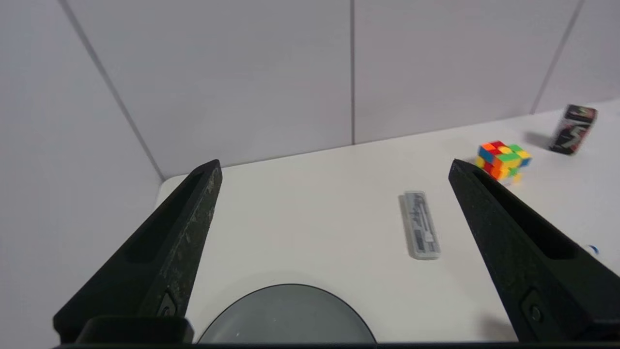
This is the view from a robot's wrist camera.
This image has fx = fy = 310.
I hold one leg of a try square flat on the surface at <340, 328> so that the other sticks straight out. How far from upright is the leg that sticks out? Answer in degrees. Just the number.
17
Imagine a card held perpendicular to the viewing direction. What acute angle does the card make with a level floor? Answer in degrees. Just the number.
47
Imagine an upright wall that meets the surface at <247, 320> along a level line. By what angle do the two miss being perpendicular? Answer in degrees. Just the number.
16
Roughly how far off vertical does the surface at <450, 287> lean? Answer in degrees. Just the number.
90
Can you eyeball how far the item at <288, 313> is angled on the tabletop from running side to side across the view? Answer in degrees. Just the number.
2
